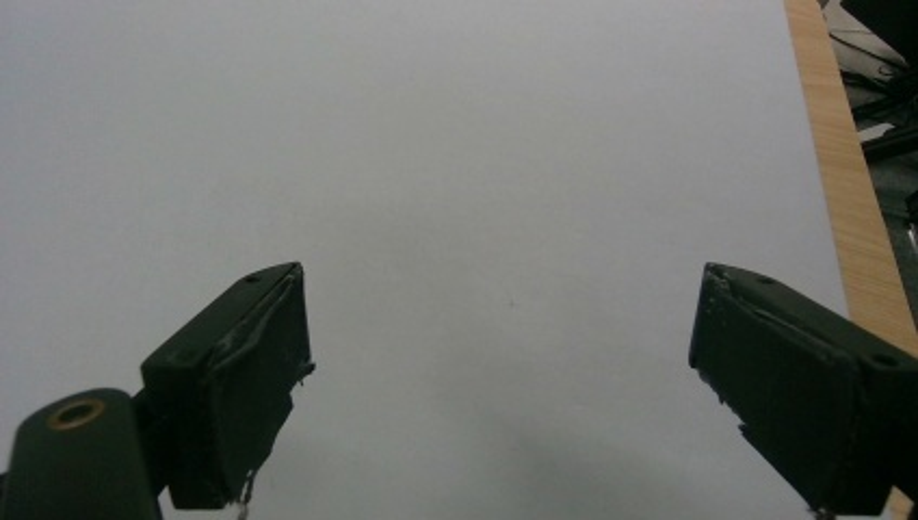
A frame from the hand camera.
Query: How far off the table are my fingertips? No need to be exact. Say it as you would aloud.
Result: forty-eight millimetres
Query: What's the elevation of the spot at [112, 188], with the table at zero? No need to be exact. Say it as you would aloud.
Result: zero millimetres
